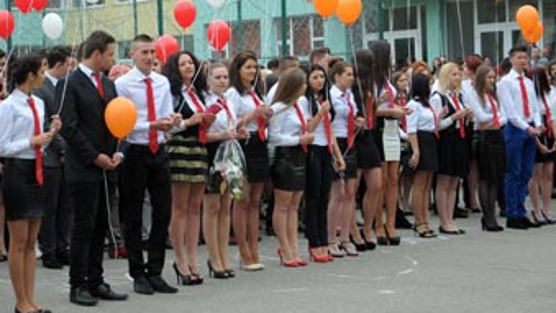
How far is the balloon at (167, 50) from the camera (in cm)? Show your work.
Opposite edges: (164, 34), (164, 64)
Actual size ≈ 35.4 cm
Size in pixels = 64 - 34 = 30 px
Focal length ≈ 1160 px
Depth = focal length × actual size / size in pixels = 1160 × 35.4 / 30 = 1368.8 cm
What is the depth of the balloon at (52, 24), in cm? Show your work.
Opposite edges: (52, 12), (52, 40)
Actual size ≈ 38.5 cm
Size in pixels = 40 - 12 = 28 px
Depth = focal length × actual size / size in pixels = 1160 × 38.5 / 28 = 1595.0 cm
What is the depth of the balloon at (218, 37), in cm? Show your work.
Opposite edges: (218, 19), (218, 51)
Actual size ≈ 33.8 cm
Size in pixels = 51 - 19 = 32 px
Depth = focal length × actual size / size in pixels = 1160 × 33.8 / 32 = 1225.2 cm
